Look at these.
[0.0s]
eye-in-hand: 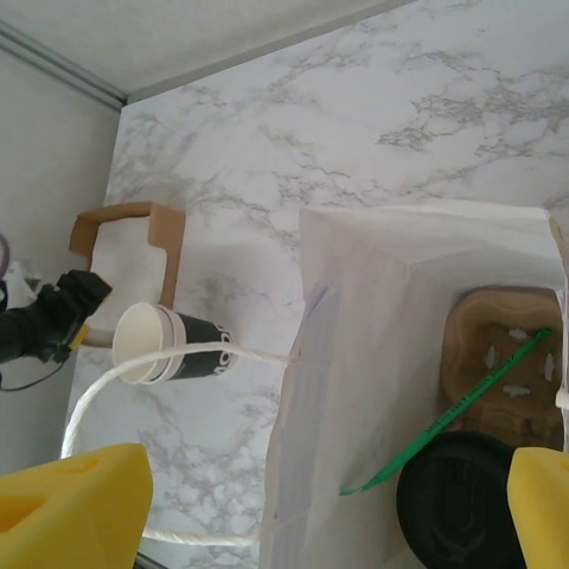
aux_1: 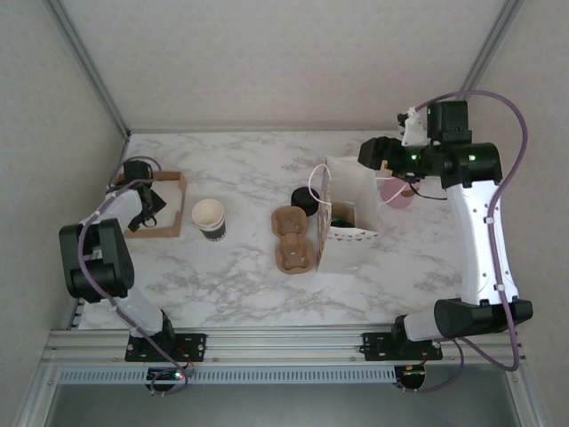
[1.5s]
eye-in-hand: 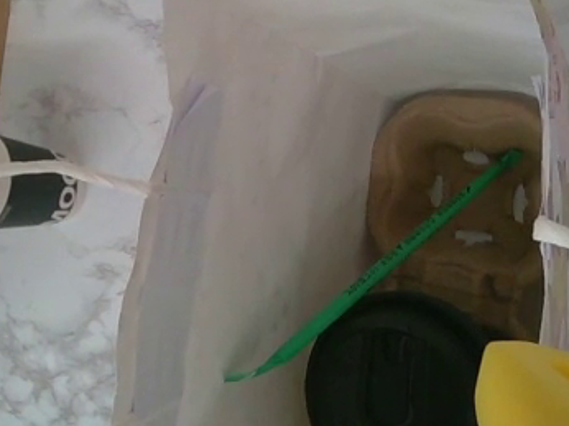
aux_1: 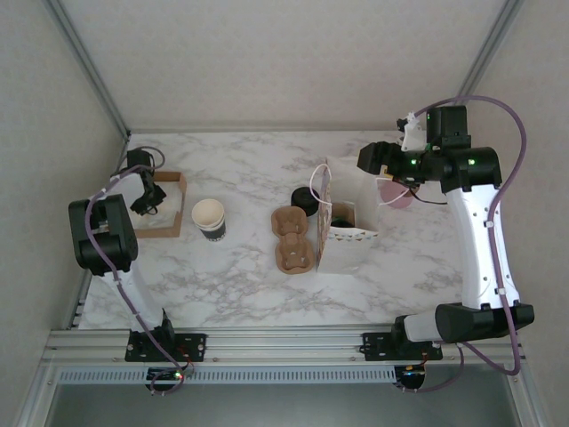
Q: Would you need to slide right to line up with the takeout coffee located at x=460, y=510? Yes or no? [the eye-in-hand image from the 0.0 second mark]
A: Yes.
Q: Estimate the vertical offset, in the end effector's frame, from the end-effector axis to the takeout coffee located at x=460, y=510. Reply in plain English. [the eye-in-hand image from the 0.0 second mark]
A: Move 16.3cm down.
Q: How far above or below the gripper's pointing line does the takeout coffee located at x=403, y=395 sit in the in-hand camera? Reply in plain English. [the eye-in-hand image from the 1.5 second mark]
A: Offset is 14.6cm down.
